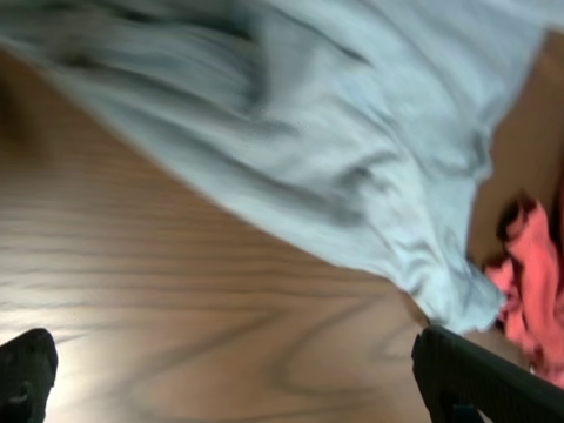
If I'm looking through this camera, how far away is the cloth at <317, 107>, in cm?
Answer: 20.5
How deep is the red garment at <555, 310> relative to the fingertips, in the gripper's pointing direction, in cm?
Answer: 22.3
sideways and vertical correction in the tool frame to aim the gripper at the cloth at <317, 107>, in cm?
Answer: right 4.4 / up 3.3
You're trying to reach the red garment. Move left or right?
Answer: right
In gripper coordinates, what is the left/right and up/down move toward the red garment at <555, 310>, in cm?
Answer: right 31.6 / down 17.9
